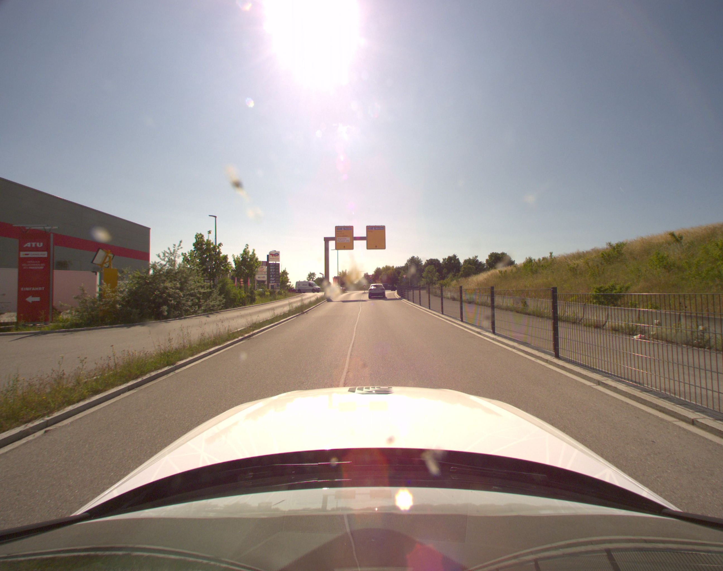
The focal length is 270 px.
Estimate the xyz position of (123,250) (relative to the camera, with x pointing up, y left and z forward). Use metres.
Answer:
(3.56, 26.45, 29.43)

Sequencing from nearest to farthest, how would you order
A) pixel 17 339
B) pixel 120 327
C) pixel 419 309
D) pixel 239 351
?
pixel 239 351 → pixel 17 339 → pixel 120 327 → pixel 419 309

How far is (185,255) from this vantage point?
18278 mm

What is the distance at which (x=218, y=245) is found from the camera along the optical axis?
1954 centimetres

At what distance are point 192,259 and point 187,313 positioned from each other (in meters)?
3.24

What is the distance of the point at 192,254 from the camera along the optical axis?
61.0 ft

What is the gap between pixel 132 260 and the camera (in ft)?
101

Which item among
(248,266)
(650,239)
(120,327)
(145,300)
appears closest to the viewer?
(120,327)

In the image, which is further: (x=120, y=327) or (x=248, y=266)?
(x=248, y=266)

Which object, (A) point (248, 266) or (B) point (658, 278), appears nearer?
(B) point (658, 278)

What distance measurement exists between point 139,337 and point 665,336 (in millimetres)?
15383

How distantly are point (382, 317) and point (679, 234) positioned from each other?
887 inches

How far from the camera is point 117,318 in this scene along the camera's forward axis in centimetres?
1156

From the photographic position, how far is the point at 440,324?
32.9 feet

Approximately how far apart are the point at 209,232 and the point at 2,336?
11.6m

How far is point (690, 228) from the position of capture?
18.9m

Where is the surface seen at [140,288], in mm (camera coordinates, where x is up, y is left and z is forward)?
(-187, 10321, 12353)

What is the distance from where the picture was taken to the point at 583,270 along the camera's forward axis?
62.7 ft

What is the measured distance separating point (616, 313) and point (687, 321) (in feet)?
5.99

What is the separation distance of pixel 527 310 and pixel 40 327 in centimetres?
2032

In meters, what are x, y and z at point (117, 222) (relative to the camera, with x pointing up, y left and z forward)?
(6.36, 26.39, 28.59)

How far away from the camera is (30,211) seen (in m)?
20.7

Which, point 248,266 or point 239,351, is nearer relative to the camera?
point 239,351
